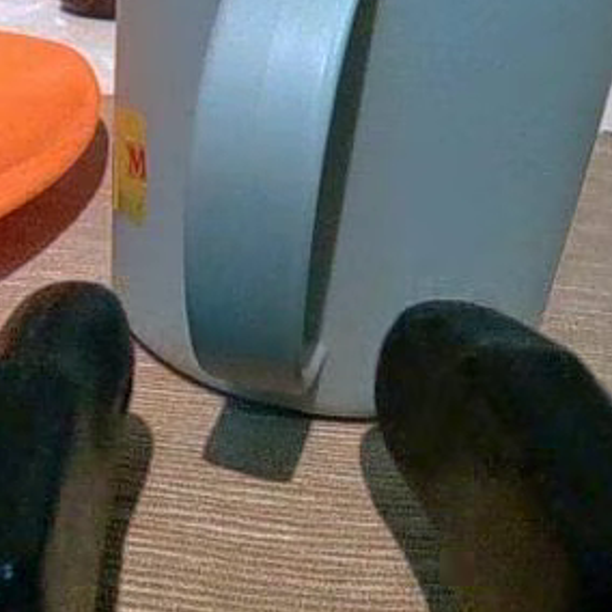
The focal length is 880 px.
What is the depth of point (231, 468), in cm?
12.2
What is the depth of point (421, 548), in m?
0.11
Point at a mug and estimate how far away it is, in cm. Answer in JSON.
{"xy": [373, 18], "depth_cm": 10.1}
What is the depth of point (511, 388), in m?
0.08
